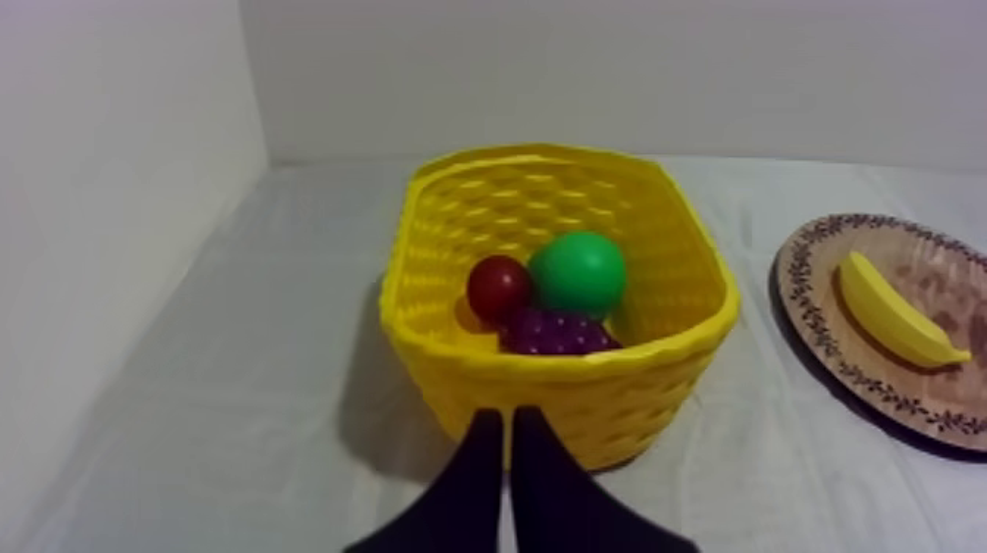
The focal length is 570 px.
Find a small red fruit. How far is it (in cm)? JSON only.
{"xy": [500, 284], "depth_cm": 40.9}
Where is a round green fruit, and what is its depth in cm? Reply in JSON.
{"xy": [577, 272], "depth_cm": 39.8}
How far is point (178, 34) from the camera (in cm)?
48.8
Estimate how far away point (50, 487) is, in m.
0.302
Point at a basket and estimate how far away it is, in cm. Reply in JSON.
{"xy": [588, 399], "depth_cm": 25.8}
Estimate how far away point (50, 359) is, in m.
0.327
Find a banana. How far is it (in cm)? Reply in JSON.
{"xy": [896, 312], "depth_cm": 36.8}
